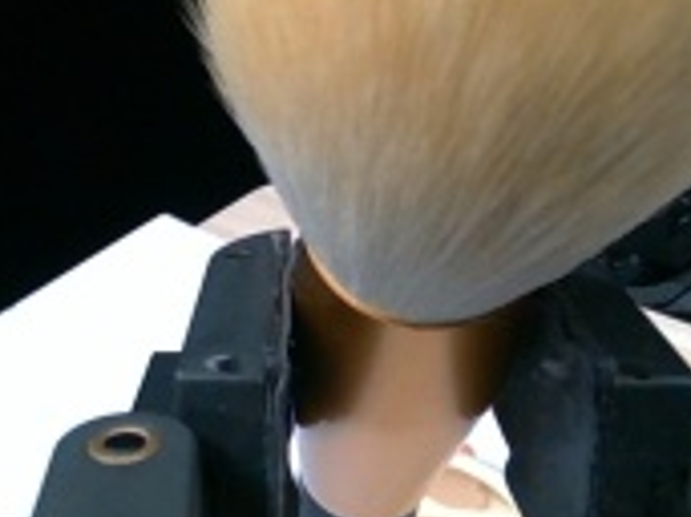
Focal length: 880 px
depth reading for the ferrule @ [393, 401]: 9 centimetres.
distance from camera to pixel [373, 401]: 9 centimetres.
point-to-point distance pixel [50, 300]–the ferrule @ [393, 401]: 49 centimetres.
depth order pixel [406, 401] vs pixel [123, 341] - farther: Pixel [123, 341].
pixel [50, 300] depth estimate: 54 centimetres.
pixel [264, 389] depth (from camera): 7 centimetres.
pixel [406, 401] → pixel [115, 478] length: 4 centimetres.
